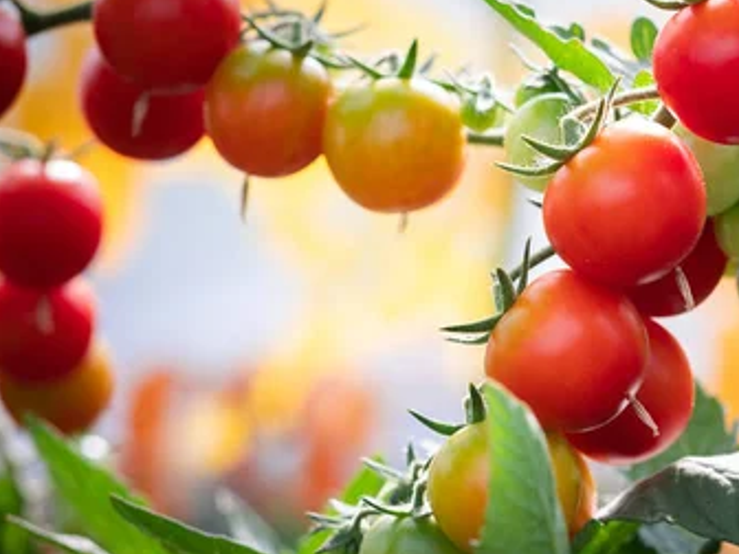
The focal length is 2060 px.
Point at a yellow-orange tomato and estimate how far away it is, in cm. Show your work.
Position in the image: (473, 484)
Edge pixels: (429, 486), (592, 484)
Size in the image = sqrt((592 - 429)^2 + (486 - 484)^2) = 163 px
Actual size: about 3.0 cm
Distance from the camera = focal length * actual size / size in the image = 2060 * 3.0 / 163 = 37.9 cm
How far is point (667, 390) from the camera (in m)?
0.409
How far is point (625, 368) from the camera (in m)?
0.374
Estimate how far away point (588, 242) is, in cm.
36.8
